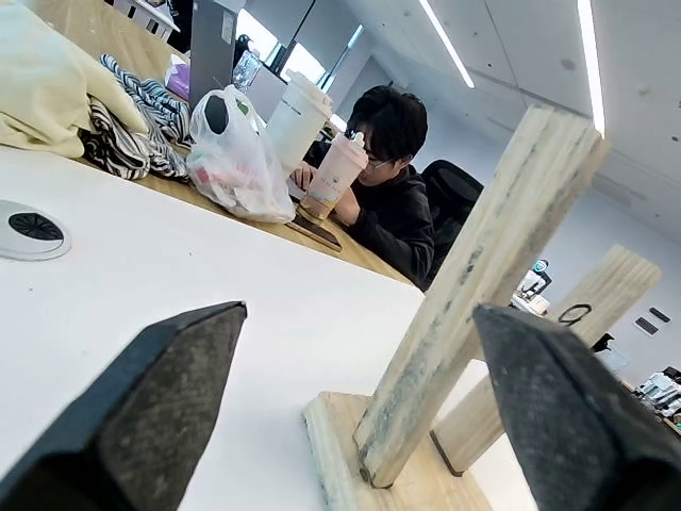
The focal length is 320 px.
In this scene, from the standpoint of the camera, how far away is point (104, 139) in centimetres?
34.0

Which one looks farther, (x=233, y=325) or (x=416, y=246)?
(x=416, y=246)

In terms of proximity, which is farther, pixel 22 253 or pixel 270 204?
pixel 270 204

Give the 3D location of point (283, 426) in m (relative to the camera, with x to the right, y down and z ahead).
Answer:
(-0.047, 0.104, 0.228)

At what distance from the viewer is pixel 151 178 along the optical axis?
40.4 cm

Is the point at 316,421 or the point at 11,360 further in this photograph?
the point at 316,421

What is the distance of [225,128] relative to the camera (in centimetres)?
48.1

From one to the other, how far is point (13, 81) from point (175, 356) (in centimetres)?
36.5

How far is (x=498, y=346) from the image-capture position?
0.267 ft

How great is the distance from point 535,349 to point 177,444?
2.87 inches

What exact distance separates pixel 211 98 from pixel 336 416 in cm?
49.2

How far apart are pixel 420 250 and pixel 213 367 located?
838 mm

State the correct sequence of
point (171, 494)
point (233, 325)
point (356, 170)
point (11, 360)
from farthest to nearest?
point (356, 170) → point (11, 360) → point (233, 325) → point (171, 494)

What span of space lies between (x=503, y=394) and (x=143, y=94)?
2.266ft

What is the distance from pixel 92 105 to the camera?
1.056 ft

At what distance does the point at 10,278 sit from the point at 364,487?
243 millimetres

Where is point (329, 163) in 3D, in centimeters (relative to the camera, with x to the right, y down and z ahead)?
(-4.2, -24.4, 67.5)

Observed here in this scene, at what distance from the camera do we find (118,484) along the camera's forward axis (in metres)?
0.05

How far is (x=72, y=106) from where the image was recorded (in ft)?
0.98

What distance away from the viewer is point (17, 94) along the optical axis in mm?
263

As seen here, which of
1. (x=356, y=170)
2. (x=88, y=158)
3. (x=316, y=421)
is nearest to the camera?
(x=316, y=421)

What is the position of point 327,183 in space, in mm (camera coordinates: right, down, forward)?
(-48, -205, 686)

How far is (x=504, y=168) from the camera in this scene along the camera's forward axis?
16.2cm
